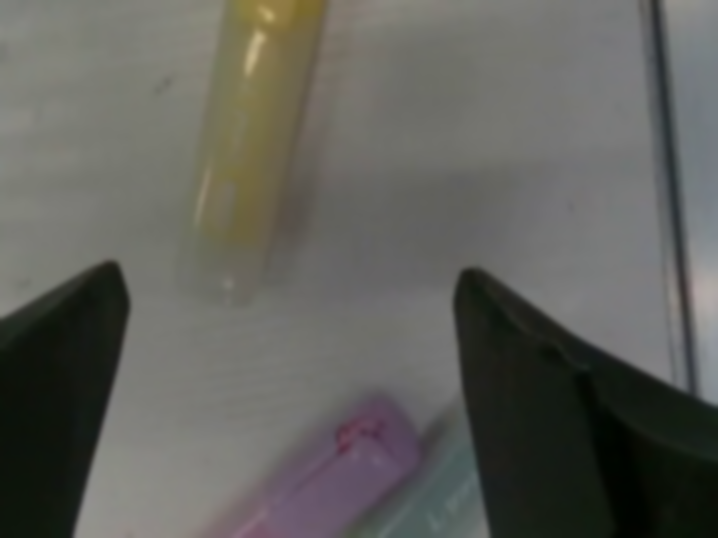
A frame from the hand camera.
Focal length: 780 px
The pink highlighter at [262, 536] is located 4 inches from the end effector's fingertips.
